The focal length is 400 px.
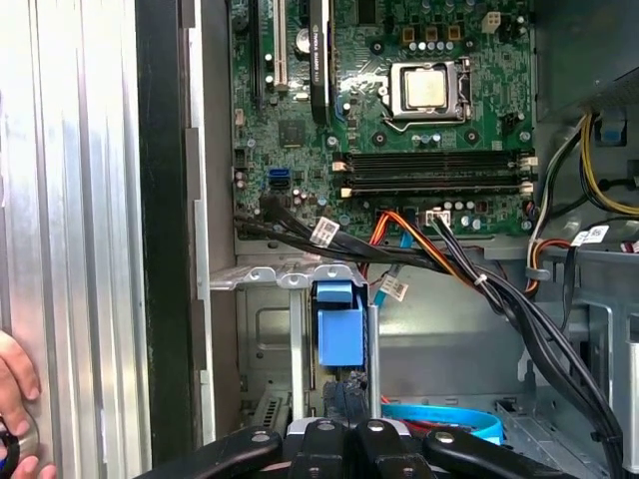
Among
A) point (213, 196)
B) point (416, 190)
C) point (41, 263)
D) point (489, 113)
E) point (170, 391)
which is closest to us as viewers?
point (170, 391)

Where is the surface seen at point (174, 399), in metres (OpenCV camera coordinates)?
(-0.063, 0.068, 0.171)

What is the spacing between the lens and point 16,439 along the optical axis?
33.4 centimetres

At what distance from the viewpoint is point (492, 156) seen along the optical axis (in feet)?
1.033

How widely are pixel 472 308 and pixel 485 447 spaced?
255mm

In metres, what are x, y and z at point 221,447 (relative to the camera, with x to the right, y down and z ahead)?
(-0.025, 0.052, 0.100)

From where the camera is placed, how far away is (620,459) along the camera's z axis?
0.204m

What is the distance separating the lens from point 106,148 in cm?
34.4

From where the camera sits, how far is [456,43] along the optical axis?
31.9cm

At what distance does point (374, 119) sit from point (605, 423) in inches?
9.96

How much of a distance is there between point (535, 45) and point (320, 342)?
0.312 meters

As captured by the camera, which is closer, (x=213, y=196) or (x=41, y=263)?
(x=213, y=196)

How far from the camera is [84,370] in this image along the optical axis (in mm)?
348

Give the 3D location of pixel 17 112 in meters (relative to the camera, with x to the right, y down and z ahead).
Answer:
(-0.267, -0.116, 0.345)

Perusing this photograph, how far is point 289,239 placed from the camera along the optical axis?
26.9 cm

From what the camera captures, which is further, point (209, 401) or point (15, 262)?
point (15, 262)

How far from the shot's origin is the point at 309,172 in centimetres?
32.3

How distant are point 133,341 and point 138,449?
0.317ft

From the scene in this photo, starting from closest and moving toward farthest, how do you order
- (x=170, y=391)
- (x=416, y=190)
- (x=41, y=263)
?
1. (x=170, y=391)
2. (x=416, y=190)
3. (x=41, y=263)

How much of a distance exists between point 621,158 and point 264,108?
0.995 ft

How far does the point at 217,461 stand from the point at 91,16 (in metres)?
0.394

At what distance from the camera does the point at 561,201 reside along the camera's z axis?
33.0 centimetres

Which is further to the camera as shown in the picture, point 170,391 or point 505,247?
point 505,247
